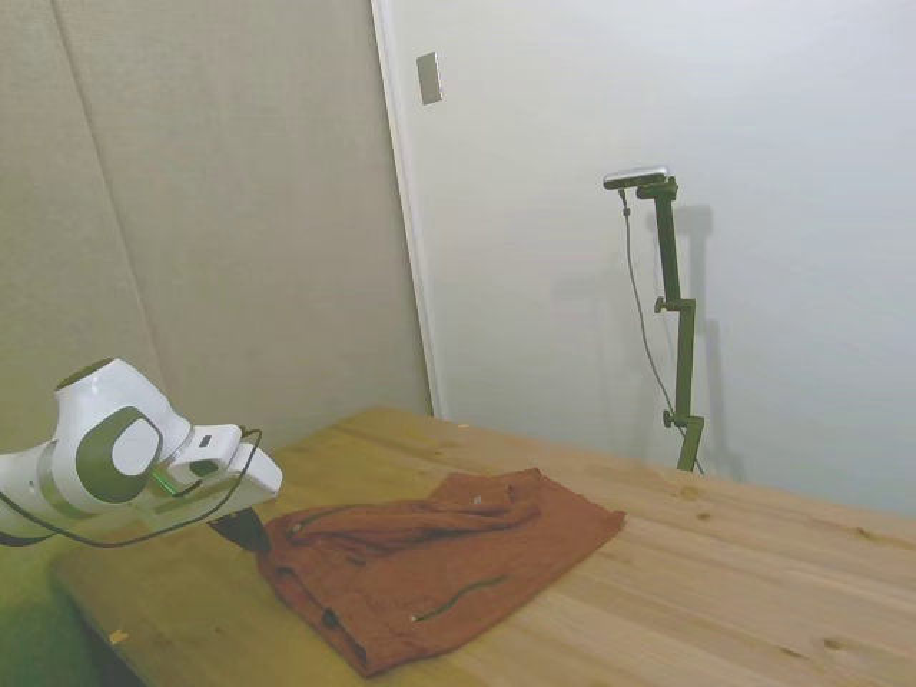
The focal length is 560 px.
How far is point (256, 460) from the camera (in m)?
0.72
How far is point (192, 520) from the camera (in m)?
0.75
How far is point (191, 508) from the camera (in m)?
0.74
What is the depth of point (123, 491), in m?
0.58
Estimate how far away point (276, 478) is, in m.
0.74
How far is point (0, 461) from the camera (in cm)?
59.0
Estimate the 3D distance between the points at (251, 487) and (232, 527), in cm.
10.0
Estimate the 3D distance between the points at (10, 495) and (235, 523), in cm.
26.4
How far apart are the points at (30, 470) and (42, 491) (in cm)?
2.6
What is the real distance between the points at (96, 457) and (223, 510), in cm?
21.8
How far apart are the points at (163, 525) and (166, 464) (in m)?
0.14
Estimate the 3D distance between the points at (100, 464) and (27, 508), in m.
0.09
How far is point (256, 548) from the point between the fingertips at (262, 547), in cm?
0.9
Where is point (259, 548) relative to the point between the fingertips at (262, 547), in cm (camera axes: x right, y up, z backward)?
0.1, 0.3, 1.5
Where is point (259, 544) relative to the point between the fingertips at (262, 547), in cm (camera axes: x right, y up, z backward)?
0.3, 1.1, 2.0
